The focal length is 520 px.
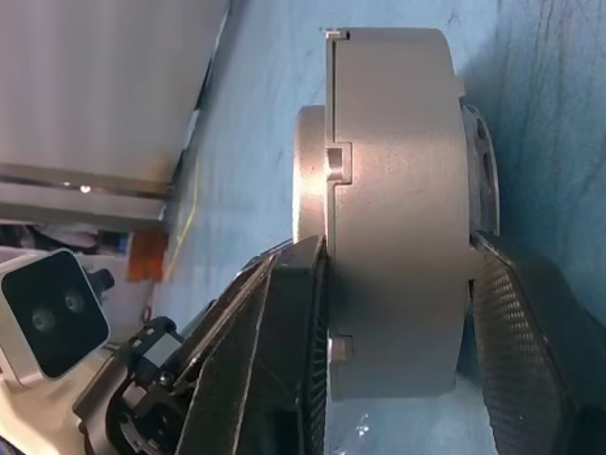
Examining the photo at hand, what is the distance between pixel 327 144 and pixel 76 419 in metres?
0.15

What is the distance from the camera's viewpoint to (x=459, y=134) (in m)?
0.10

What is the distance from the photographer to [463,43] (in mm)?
161

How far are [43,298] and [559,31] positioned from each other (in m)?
0.18

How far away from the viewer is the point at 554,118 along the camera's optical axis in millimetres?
122

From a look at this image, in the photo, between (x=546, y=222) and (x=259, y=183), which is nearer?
(x=546, y=222)

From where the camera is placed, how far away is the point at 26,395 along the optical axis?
0.18 meters

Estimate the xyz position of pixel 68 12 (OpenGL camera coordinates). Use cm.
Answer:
(-34.2, 31.5, -75.3)

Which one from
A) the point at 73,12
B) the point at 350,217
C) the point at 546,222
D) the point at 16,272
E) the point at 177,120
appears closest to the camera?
the point at 350,217

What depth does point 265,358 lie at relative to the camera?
68 mm

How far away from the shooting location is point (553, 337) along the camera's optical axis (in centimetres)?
6.5

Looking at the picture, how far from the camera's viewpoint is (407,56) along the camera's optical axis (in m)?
0.11

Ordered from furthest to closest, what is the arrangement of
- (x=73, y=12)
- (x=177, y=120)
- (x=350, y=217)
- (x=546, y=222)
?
(x=177, y=120)
(x=73, y=12)
(x=546, y=222)
(x=350, y=217)

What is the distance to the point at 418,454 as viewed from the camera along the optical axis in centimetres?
16.4

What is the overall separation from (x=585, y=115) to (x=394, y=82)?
48 millimetres

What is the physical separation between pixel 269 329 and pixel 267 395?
0.035ft

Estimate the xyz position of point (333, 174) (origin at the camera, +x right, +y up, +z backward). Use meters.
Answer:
(0.006, 0.010, -0.095)

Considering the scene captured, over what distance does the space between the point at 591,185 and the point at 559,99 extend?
25 millimetres

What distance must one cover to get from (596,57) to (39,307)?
0.18 metres

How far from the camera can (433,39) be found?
0.11m

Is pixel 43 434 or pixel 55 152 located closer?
pixel 43 434

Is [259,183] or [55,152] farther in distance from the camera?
[55,152]

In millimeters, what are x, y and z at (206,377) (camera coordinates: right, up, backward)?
(-12, -19, -69)
